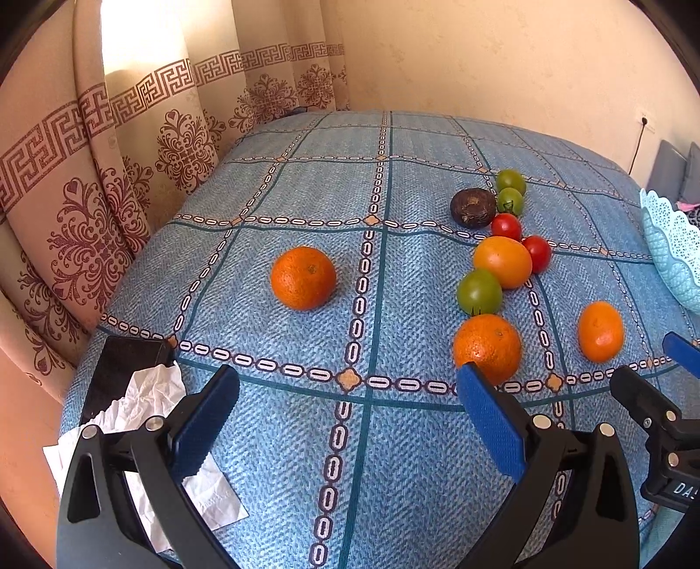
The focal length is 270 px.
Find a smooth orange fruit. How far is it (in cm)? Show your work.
Location: (302, 277)
Edge pixels: (274, 264), (332, 293)
Apparent size = sqrt((332 - 274)**2 + (293 - 264)**2) = 65 px
Real size ~ 3.9 cm
Distance from the camera = focal length * real size / apparent size = 270 * 3.9 / 65 = 16.2 cm
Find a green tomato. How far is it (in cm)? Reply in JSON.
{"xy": [480, 293], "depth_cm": 14.6}
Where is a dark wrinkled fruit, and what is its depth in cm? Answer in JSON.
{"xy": [472, 208], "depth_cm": 19.9}
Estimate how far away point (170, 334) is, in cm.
16.4
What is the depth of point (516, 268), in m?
0.153
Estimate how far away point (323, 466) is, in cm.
10.9
